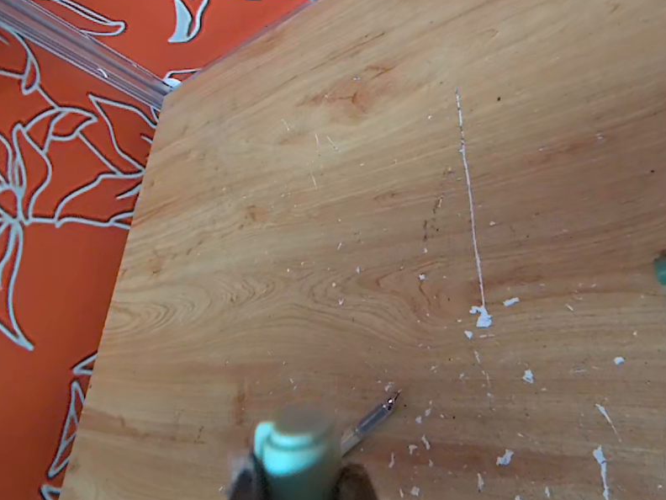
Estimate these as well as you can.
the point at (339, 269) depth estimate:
48.4 cm
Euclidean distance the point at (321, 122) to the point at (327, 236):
12.3 cm
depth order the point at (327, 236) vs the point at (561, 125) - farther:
the point at (327, 236)
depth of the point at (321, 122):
56.2 cm
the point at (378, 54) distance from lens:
52.9 cm
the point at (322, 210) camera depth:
52.3 cm
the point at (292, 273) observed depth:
52.4 cm
